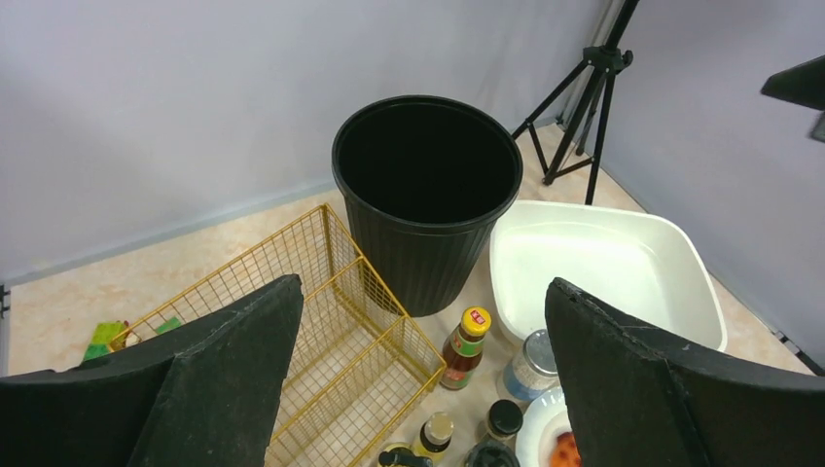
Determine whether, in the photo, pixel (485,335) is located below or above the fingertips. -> In the photo, pixel (485,335) is below the fingertips.
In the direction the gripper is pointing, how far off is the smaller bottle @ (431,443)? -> 3.9 centimetres.
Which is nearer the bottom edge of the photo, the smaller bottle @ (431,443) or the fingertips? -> The smaller bottle @ (431,443) is nearer the bottom of the photo than the fingertips.
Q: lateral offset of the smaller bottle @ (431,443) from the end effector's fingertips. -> Close to 1.3 centimetres right.
